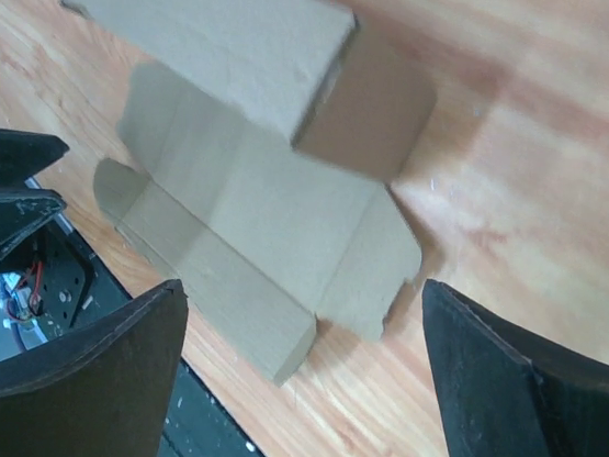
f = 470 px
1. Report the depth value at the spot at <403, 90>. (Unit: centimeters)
20.6 centimeters
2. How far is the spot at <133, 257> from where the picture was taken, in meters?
0.384 meters
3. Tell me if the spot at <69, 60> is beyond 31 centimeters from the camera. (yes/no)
yes
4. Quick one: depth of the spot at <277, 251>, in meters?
0.298 meters
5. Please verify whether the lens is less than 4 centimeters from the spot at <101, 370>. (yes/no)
no
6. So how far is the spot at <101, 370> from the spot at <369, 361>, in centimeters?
19.8 centimeters
